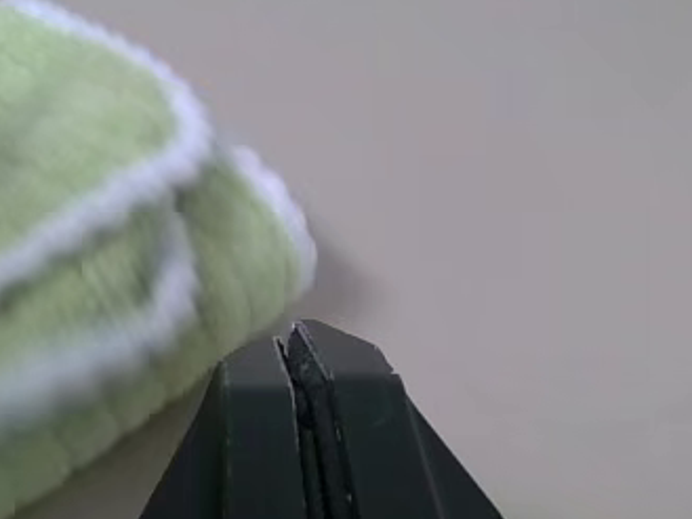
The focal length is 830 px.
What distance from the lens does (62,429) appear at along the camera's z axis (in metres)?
0.138

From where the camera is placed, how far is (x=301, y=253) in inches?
6.97

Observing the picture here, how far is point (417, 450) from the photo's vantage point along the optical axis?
7.0 centimetres

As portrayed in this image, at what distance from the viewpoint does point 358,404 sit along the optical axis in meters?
0.072

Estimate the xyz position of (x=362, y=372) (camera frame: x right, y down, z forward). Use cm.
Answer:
(0.1, 1.0, 7.7)

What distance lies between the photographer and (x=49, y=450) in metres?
0.137

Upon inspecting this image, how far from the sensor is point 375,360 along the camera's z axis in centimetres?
8.0

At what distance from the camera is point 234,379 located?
2.95 inches

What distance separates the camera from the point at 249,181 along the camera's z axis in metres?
0.177

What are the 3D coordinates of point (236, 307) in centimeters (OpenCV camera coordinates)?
(-2.2, 1.0, 16.2)

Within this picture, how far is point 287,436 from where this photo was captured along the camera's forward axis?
6.9 cm
